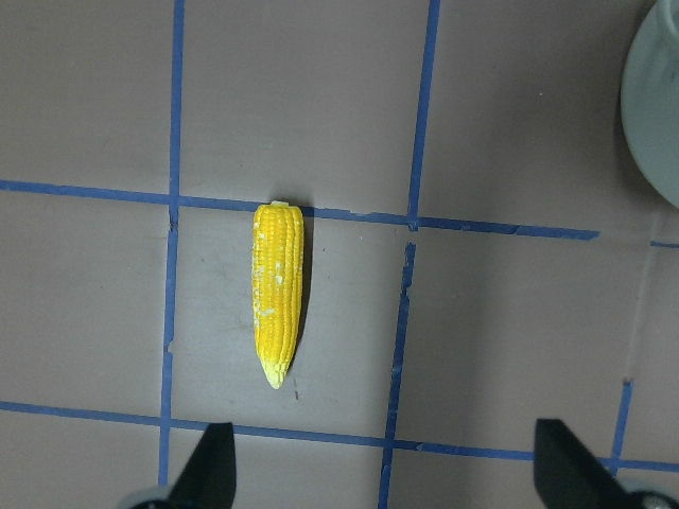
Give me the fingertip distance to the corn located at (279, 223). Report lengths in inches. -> 12.7 inches, roughly.
